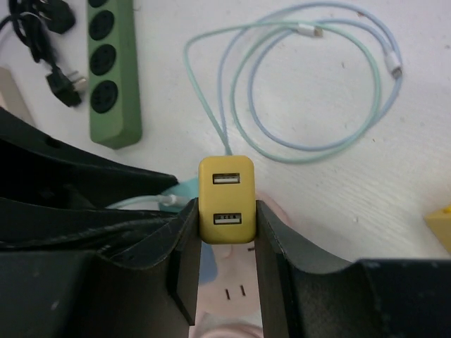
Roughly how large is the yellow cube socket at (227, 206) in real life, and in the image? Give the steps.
Real span ≈ 3.8 cm
Opposite edges: (226, 156), (228, 243)
Span in the image = √((228 - 226)² + (243 - 156)²) = 87 px
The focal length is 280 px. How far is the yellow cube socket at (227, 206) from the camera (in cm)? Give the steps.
Depth = focal length · real span / span in the image = 280 · 3.8 / 87 = 12.2 cm
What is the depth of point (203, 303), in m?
0.22
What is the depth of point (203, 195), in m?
0.12
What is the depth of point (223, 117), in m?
0.27
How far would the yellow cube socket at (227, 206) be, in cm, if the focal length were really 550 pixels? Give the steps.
Depth = focal length · real span / span in the image = 550 · 3.8 / 87 = 24.0 cm
